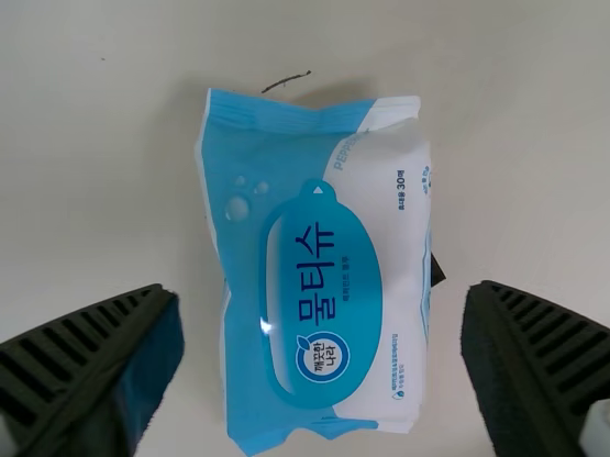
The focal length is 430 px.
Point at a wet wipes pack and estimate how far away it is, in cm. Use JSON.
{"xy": [315, 194], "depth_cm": 14.5}
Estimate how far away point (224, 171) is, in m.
0.145
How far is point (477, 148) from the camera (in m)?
0.196
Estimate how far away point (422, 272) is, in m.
0.154
